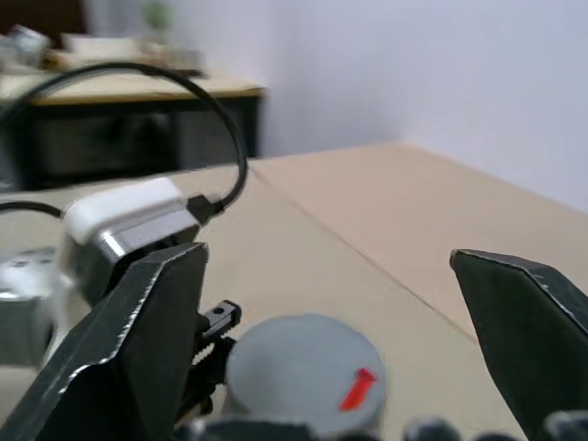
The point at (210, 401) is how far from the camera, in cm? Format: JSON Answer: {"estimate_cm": 22.7}
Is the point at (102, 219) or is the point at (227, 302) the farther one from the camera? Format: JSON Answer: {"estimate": "point at (227, 302)"}
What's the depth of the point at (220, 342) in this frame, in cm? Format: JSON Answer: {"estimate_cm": 22.2}
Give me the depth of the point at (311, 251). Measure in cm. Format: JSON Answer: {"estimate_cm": 45.9}
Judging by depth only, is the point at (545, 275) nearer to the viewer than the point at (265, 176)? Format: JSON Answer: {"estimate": true}
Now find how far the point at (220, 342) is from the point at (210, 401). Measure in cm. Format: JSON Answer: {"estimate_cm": 3.6}
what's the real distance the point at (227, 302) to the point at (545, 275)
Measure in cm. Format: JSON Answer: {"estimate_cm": 18.0}
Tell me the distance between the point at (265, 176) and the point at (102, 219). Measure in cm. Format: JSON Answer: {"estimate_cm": 52.4}
